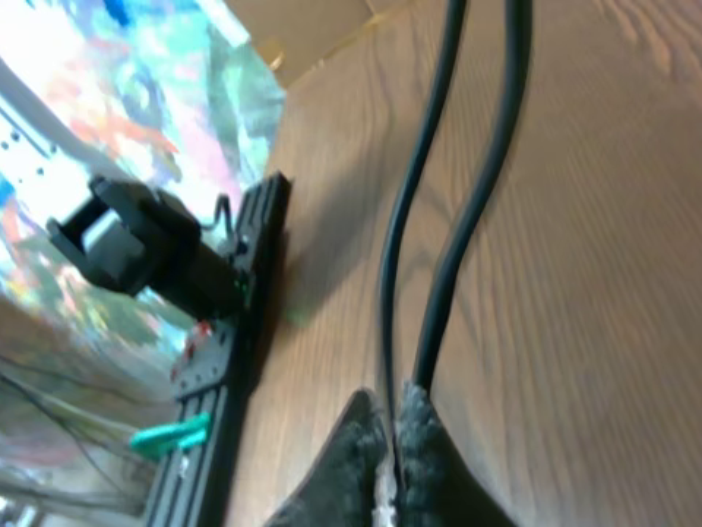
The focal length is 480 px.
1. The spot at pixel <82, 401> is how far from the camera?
159.5 centimeters
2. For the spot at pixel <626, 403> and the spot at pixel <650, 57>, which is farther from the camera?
The spot at pixel <650, 57>
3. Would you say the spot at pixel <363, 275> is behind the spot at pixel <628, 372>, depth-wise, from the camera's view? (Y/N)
Y
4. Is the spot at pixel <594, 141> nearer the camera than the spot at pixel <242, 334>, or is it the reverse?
The spot at pixel <594, 141>
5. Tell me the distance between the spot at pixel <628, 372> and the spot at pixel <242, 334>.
30.5 centimeters
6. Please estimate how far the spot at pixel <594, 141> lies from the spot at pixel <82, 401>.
172.9 centimeters
